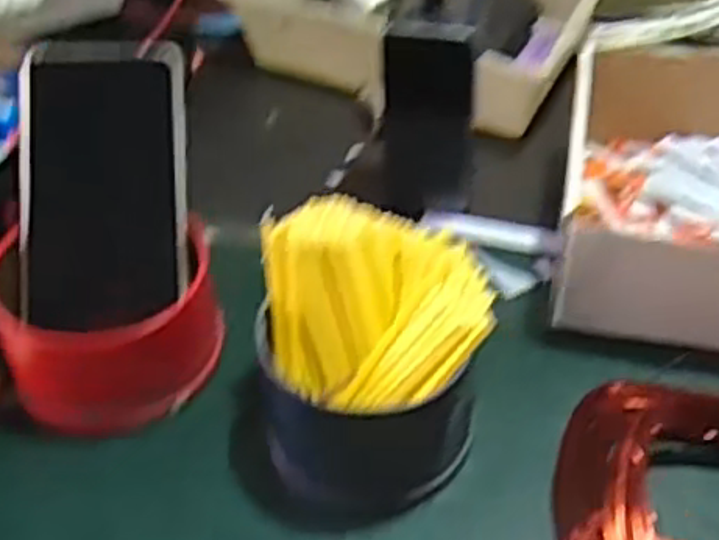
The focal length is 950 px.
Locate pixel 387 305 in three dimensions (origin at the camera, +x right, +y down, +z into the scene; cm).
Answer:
(1.4, 1.6, 44.5)

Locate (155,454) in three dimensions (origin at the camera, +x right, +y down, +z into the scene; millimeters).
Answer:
(-98, 89, 480)

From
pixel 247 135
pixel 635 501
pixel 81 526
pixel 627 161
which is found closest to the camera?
pixel 635 501

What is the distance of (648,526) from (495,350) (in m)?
0.14

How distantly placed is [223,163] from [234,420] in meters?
0.22

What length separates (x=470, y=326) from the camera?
414mm

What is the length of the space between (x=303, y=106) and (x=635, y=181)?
245mm

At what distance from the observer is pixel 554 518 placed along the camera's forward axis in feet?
1.44

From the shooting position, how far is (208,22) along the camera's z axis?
73.0cm

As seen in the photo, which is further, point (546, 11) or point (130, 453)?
point (546, 11)

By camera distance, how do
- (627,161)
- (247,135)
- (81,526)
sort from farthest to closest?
(247,135) → (627,161) → (81,526)

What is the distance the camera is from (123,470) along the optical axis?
47.5 centimetres

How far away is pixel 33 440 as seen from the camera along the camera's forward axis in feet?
1.61

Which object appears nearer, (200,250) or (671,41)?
(200,250)

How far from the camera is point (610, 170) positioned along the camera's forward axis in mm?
590

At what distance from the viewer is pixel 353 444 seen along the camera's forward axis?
0.44m

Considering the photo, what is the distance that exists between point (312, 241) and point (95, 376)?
13.3 cm

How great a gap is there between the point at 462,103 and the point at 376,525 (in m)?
0.23

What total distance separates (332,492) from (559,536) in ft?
0.34

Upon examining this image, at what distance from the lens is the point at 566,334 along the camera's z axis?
523mm

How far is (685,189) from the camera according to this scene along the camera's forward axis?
0.57m

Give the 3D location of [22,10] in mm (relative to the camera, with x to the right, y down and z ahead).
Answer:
(-234, -183, 685)

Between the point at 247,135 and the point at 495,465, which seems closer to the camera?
the point at 495,465
